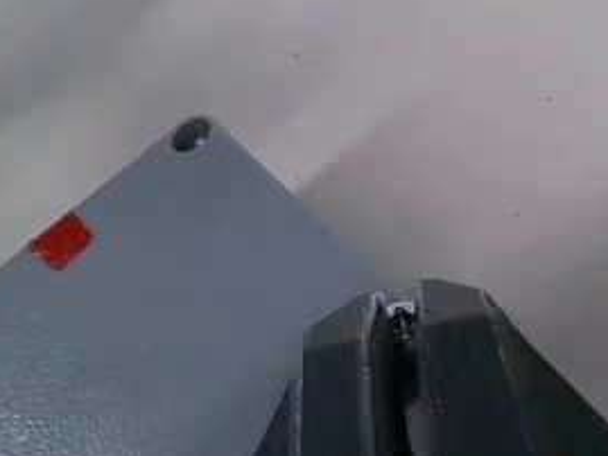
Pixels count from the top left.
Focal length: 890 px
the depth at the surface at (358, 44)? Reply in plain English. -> Approximately 22.4 cm.
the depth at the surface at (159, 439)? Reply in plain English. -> Approximately 11.6 cm.
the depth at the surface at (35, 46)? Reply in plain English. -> Approximately 27.0 cm.
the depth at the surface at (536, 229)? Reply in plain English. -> Approximately 17.3 cm.
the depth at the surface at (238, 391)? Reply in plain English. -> Approximately 11.7 cm.
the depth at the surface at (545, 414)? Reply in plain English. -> Approximately 7.0 cm.
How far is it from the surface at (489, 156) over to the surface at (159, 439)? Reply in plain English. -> Close to 10.3 cm.
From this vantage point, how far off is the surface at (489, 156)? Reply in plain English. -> It's roughly 18.9 cm from the lens.
